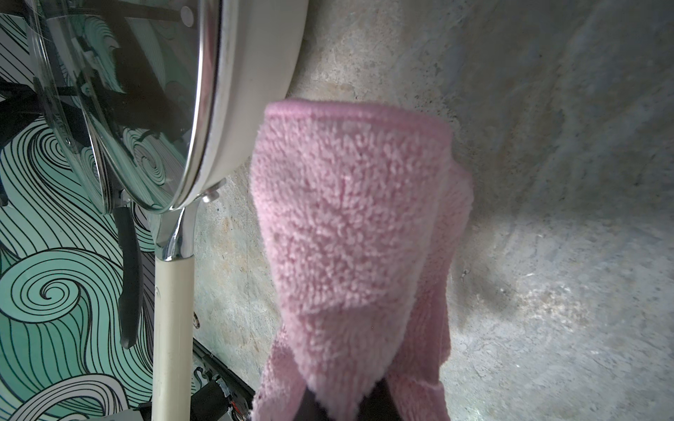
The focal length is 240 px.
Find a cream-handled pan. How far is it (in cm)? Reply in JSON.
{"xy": [202, 48], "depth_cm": 8.2}
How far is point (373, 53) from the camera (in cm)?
14.1
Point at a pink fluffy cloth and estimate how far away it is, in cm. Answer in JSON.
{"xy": [361, 189], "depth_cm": 5.6}
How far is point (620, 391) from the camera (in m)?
0.107
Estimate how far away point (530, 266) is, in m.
0.117
